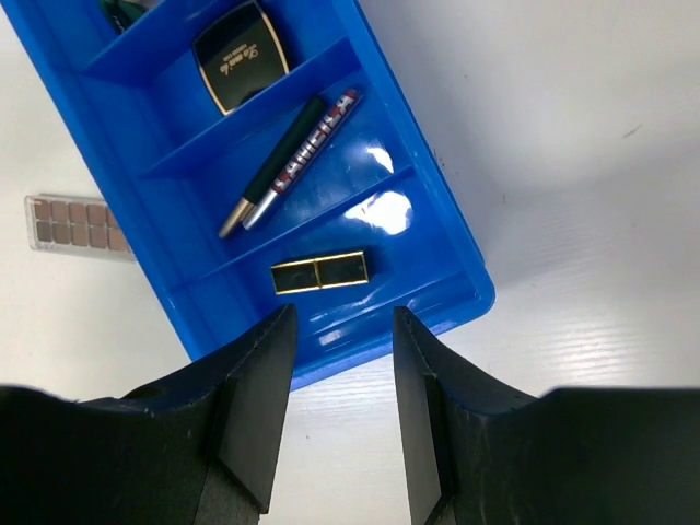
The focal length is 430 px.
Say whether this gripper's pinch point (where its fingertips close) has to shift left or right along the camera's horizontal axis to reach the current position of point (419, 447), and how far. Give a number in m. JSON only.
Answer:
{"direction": "right", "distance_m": 0.017}

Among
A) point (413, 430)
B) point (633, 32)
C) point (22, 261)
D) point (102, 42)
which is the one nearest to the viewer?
point (413, 430)

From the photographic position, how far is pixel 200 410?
64 mm

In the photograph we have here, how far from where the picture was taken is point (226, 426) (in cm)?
7.6

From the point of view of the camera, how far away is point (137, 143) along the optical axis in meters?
0.310

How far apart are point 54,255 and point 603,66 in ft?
1.577

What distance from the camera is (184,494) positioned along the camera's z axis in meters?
0.064

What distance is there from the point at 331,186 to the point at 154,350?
0.234 meters

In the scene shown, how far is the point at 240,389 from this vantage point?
0.083 m

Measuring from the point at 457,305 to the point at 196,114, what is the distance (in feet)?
0.813

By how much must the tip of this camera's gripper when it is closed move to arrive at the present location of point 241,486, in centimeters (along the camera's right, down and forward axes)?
(-1.8, 2.6, -6.5)

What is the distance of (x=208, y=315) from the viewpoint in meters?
0.303

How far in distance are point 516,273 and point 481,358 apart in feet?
0.227

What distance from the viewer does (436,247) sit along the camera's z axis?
30.6cm

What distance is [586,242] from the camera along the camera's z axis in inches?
11.27

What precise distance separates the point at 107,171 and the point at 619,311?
0.353m

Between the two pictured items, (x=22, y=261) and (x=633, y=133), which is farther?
(x=22, y=261)

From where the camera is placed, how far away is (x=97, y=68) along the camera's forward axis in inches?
11.49

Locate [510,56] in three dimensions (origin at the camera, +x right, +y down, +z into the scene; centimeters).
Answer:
(9.7, -13.2, 27.6)

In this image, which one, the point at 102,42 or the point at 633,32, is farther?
the point at 102,42

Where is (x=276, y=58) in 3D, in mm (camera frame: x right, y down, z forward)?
(-57, -137, 290)

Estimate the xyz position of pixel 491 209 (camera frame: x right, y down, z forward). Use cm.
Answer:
(9.1, -3.5, 29.8)

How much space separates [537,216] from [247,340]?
0.241 m

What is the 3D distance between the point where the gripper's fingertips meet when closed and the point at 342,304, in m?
0.187

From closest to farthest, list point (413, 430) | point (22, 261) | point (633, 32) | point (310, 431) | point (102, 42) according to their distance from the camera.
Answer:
1. point (413, 430)
2. point (633, 32)
3. point (102, 42)
4. point (310, 431)
5. point (22, 261)

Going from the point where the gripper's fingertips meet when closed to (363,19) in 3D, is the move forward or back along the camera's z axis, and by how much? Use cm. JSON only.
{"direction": "forward", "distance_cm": 6.7}
